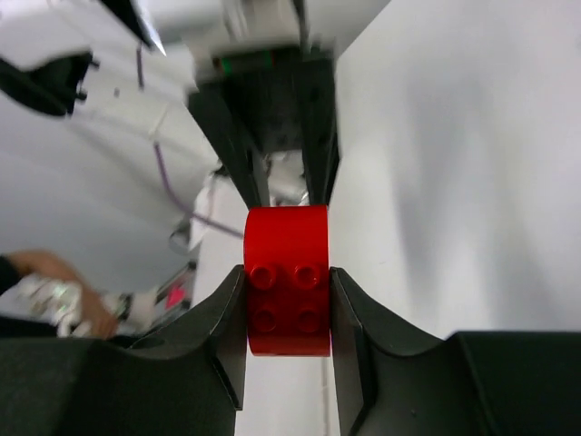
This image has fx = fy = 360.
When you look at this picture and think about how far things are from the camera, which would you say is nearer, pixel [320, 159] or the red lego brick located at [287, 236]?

the red lego brick located at [287, 236]

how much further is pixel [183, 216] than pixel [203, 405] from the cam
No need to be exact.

roughly 132 centimeters

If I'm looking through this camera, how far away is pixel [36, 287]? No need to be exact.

roughly 88 centimeters

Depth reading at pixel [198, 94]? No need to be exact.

roughly 19 centimeters

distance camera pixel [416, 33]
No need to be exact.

roughly 51 centimeters

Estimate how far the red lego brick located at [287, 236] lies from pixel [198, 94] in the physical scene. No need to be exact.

roughly 11 centimeters

